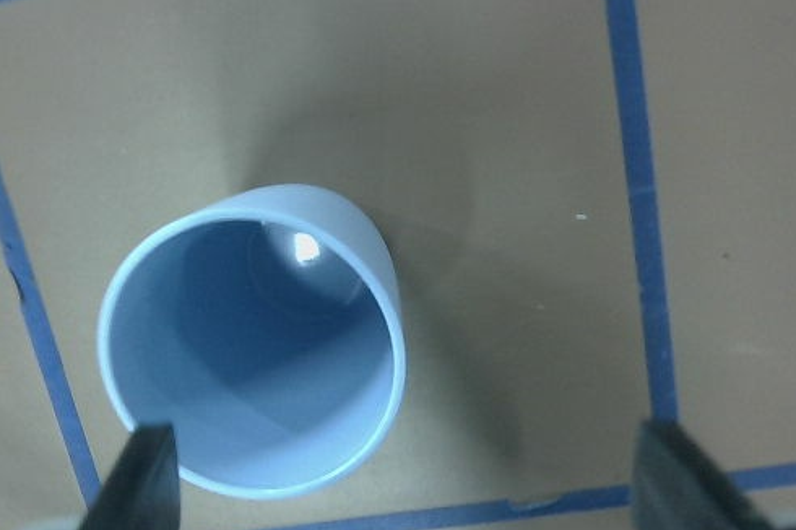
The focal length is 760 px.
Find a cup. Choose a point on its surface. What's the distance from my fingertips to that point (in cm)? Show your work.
Where the fingertips would meet: pixel (404, 442), depth: about 15.9 cm
Cup: pixel (250, 334), depth: about 27.4 cm
Ahead = object depth - fingertip depth = 27.4 - 15.9 = 11.5 cm
Right of the fingertips: about -4.7 cm
Down from the fingertips: about -1.1 cm
Straight-line distance = sqrt(ahead^2 + right^2 + down^2) = sqrt(11.5^2 + (-4.7)^2 + (-1.1)^2) = 12.5 cm
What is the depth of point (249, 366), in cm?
25.9
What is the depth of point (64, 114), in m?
0.28
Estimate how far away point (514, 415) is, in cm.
29.8
